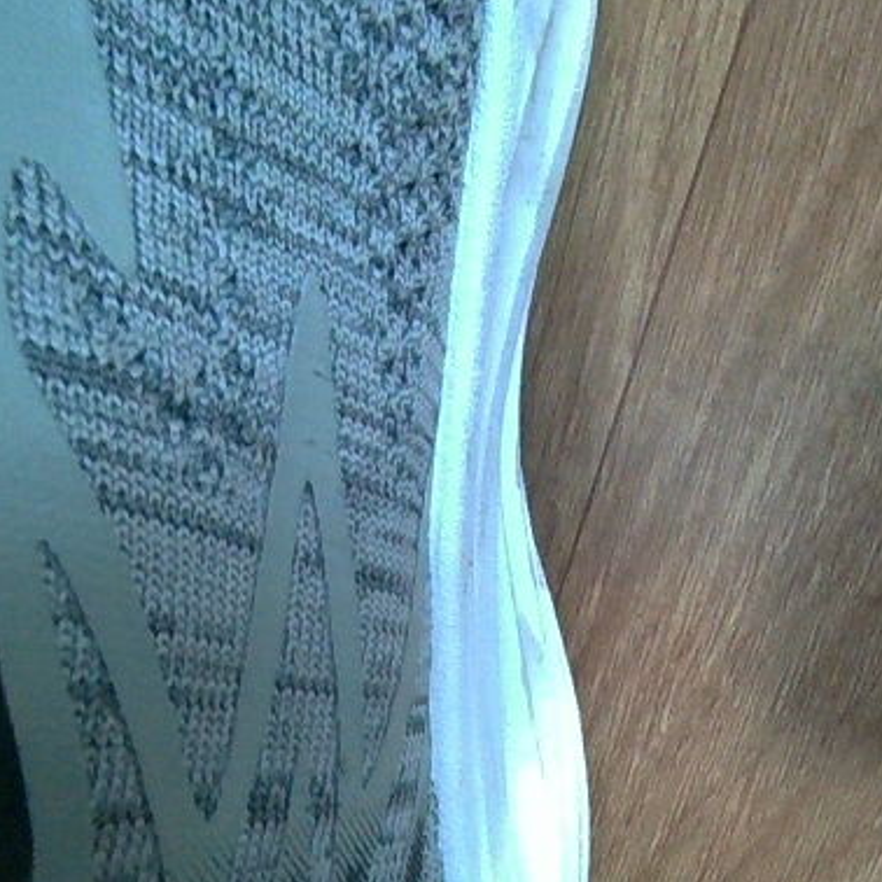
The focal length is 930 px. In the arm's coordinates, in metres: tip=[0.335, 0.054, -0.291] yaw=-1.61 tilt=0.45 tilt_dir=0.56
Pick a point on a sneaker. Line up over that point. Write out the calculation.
Sneaker: pixel (201, 463)
Where the gripper would land: (601, 681)
Offset right in the picture ≈ -0.019 m
Offset up in the picture ≈ 0.034 m
Picture right, in the arm's axes = (cos(yaw), sin(yaw)) = (cos(-1.61), sin(-1.61)) = (-0.039, -0.999)
Picture up, in the arm's axes = (-sin(yaw), cos(yaw)) = (0.999, -0.039)
Move = offset right * picture right + offset up * picture up = -0.019 * (-0.039, -0.999) + 0.034 * (0.999, -0.039) = (0.035, 0.018) m
Goal = tip + move = (0.335, 0.054) + (0.035, 0.018) = (0.370, 0.072) m
Distance to move = sqrt(0.035^2 + 0.018^2) = 0.039 m
Already lined up (within 0.02 m)? 0.039 >= 0.02, so no
